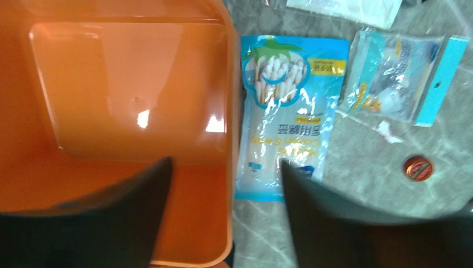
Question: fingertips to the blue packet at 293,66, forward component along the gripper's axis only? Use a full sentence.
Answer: In the gripper's forward direction, the gap from the tips to the blue packet at 293,66 measures 10.1 centimetres.

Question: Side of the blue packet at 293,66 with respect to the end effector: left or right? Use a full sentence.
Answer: The side of the gripper that the blue packet at 293,66 is on is the right.

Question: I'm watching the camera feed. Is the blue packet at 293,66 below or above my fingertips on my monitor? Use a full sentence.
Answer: In the 2D image, the blue packet at 293,66 is above the fingertips.

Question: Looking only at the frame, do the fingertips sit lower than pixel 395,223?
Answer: No.

